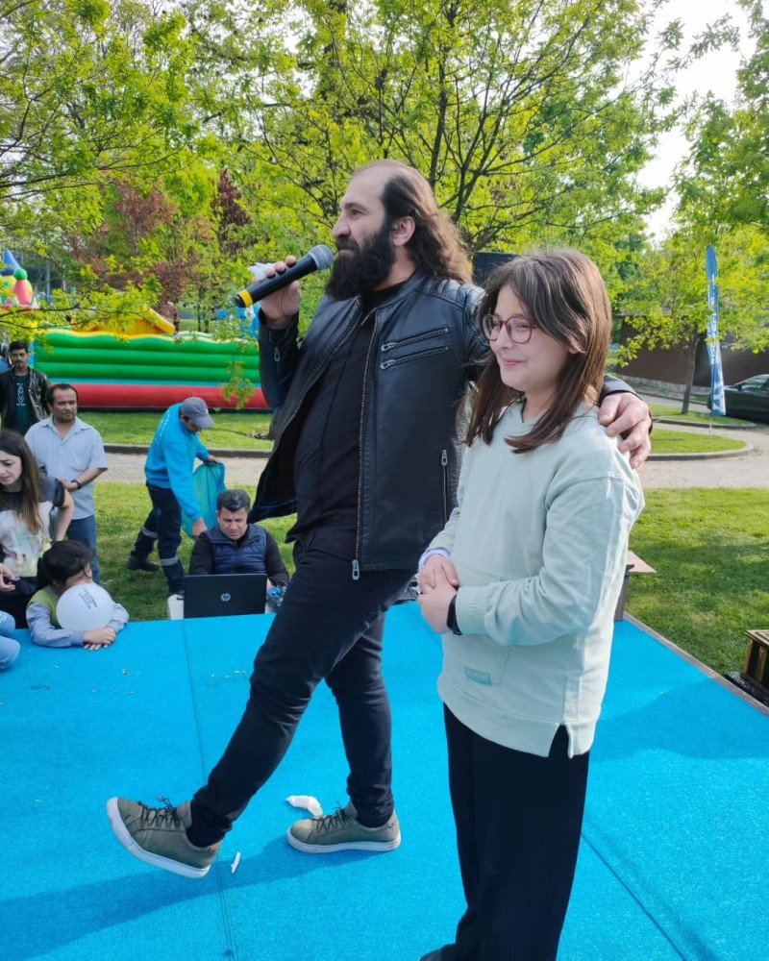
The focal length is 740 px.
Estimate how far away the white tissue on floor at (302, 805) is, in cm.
273.8
